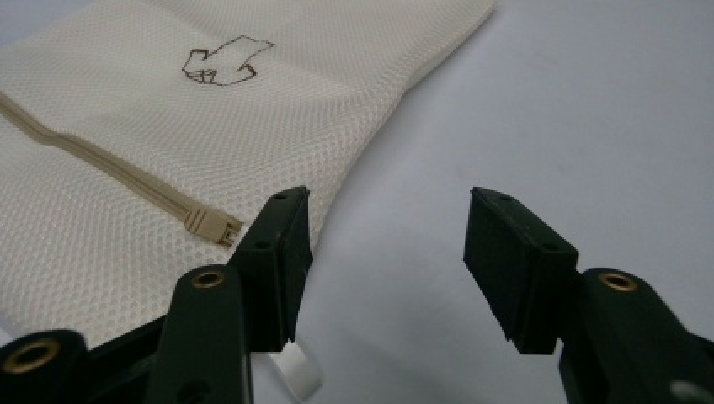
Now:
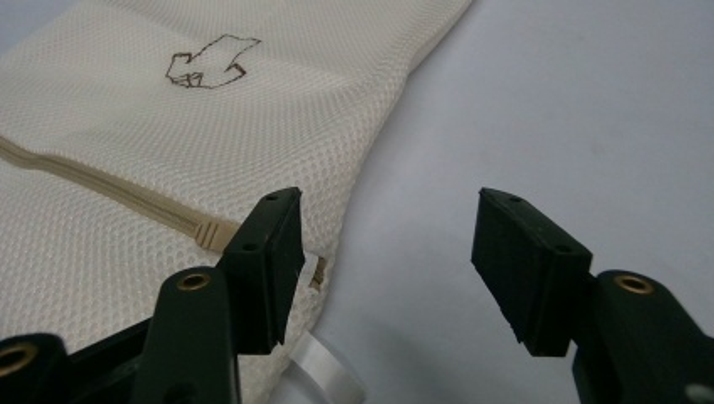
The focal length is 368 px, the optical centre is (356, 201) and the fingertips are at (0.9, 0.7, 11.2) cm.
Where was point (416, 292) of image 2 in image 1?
[392, 294]
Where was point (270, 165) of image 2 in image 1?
[262, 163]
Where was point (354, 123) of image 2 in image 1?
[346, 131]
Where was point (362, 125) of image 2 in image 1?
[354, 134]
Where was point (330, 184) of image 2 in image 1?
[315, 186]
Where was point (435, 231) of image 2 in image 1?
[415, 235]
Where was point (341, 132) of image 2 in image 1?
[332, 138]
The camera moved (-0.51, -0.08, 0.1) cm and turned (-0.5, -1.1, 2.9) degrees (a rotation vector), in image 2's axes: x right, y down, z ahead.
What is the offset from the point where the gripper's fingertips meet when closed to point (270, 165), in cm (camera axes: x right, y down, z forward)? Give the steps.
Same point in image 1: (262, 163)
Lens distortion: small
Corrected for the turn = (262, 163) rotated by (0.5, 1.1, -2.9) degrees = (268, 165)
Shift in x = 268 − 270 = -2 px, too small to triangulate
Depth ≈ 17.6 cm
Right of the camera = (x − centre x) × depth ÷ focal length = (270 − 356) × 17.6 ÷ 368 = -4.1 cm
Down from the camera = (y − centre y) × depth ÷ focal length = (165 − 201) × 17.6 ÷ 368 = -1.7 cm
From the fingertips = (right, down, depth) − fingertips = (-4.1, -1.7, 17.6) − (0.9, 0.7, 11.2) = (-5.0, -2.4, 6.4) cm
Between the fingers? no
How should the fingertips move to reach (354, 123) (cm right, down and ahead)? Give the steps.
Same point in image 1: (346, 131)
Lens distortion: small
Corrected for the turn = (346, 131) rotated by (0.5, 1.1, -2.9) degrees = (349, 128)
Shift in x = 349 − 354 = -5 px, too small to triangulate
Depth ≈ 18.1 cm
Right of the camera = (x − centre x) × depth ÷ focal length = (354 − 356) × 18.1 ÷ 368 = -0.1 cm
Down from the camera = (y − centre y) × depth ÷ focal length = (123 − 201) × 18.1 ÷ 368 = -3.8 cm
From the fingertips = (right, down, depth) − fingertips = (-0.1, -3.8, 18.1) − (0.9, 0.7, 11.2) = (-1.0, -4.5, 6.9) cm
Between the fingers? no
